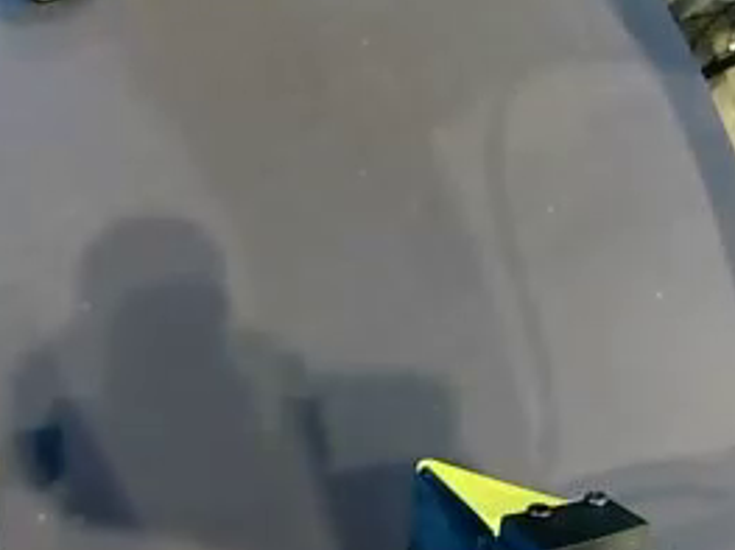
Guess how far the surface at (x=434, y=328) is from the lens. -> about 30.8 cm
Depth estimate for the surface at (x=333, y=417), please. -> about 28.6 cm
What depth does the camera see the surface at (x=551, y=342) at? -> about 33.2 cm
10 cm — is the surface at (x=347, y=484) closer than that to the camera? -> no
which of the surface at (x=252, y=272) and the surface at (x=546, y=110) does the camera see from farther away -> the surface at (x=546, y=110)
